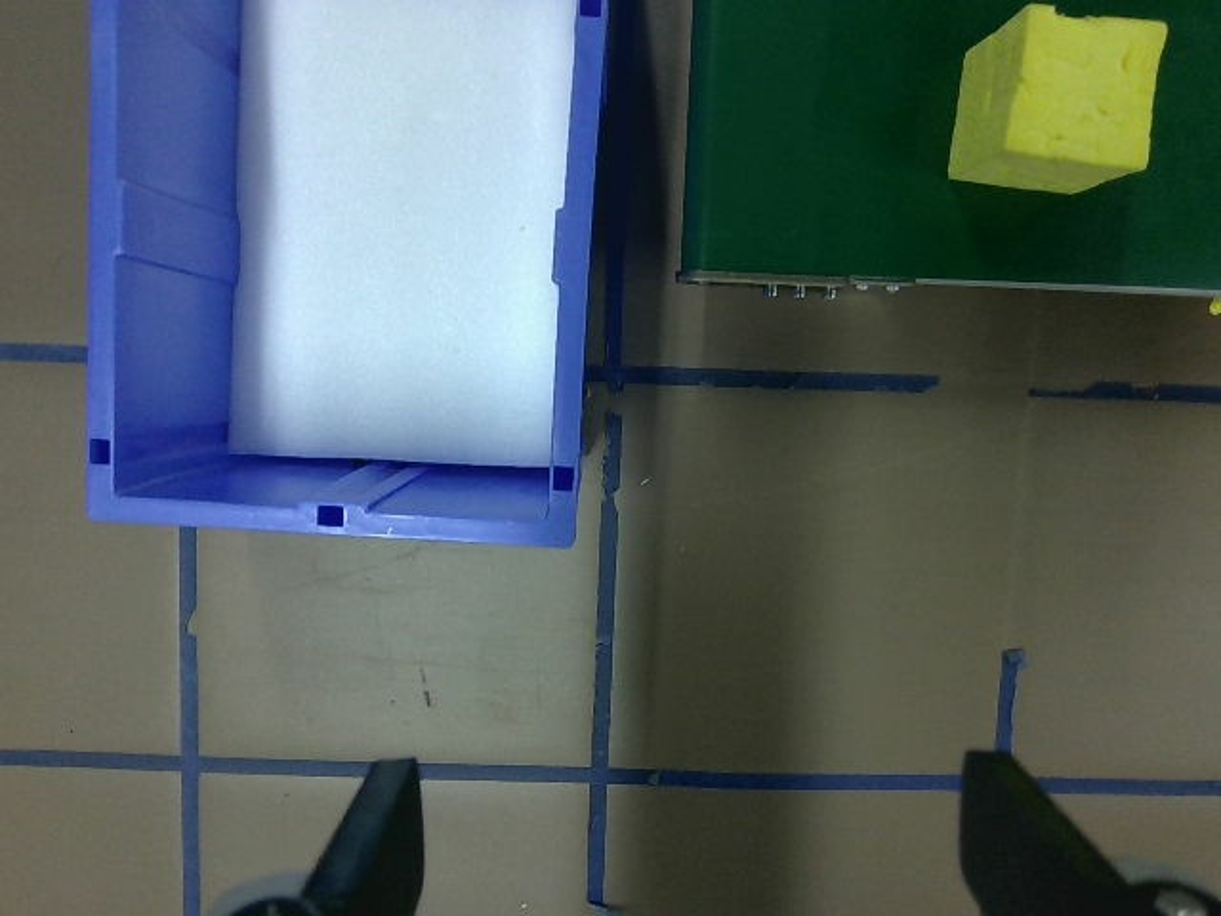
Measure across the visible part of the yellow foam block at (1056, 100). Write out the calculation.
Real span ~ 8.4 cm
Opposite edges: (960, 86), (1150, 114)
Apparent span = sqrt((1150 - 960)**2 + (114 - 86)**2) = 192 px
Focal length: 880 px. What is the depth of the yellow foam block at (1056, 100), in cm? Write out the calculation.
Depth = focal length * real span / apparent span = 880 * 8.4 / 192 = 38.5 cm
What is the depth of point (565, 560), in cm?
51.6
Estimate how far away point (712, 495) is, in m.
0.512
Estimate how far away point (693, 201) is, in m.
0.431
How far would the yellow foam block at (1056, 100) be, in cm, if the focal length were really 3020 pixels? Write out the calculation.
Depth = focal length * real span / apparent span = 3020 * 8.4 / 192 = 132.1 cm
